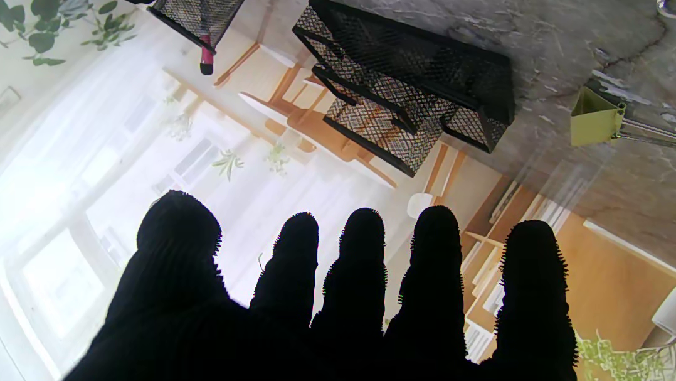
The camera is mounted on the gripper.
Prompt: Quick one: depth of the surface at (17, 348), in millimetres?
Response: 647 mm

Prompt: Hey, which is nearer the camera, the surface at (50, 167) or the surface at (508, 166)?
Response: the surface at (508, 166)

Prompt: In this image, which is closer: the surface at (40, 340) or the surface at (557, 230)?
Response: the surface at (557, 230)

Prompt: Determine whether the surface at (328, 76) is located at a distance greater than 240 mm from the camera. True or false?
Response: true

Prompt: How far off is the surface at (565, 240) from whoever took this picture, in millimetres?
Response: 492 mm

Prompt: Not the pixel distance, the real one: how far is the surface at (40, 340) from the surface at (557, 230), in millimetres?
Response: 916 mm

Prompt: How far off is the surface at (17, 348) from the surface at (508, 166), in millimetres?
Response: 917 mm

